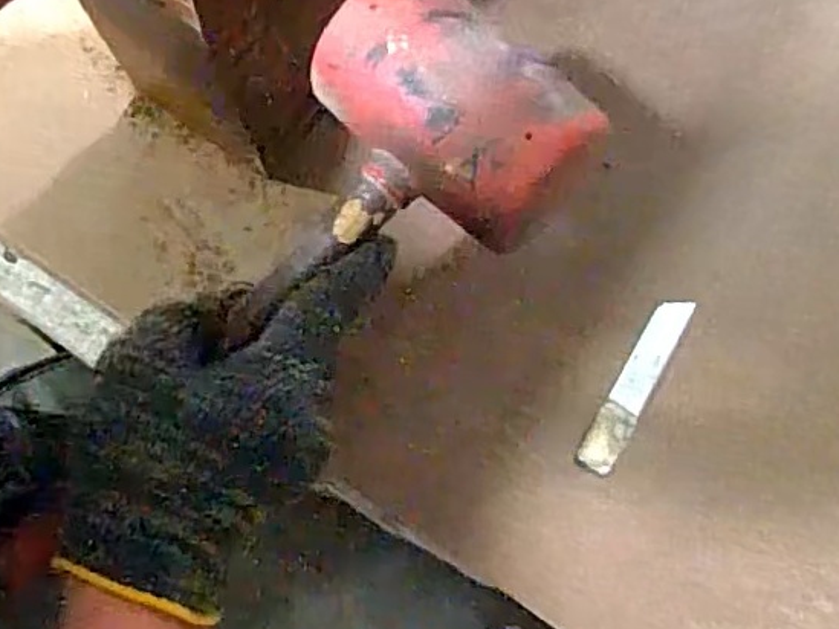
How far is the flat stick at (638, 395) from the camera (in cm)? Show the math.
Opposite edges: (683, 301), (589, 472)
True size ≈ 9.9 cm
Size in the image = sqrt((683 - 589)^2 + (472 - 301)^2) = 195 px
Focal length ≈ 860 px
Distance from the camera = focal length * true size / size in the image = 860 * 9.9 / 195 = 43.7 cm
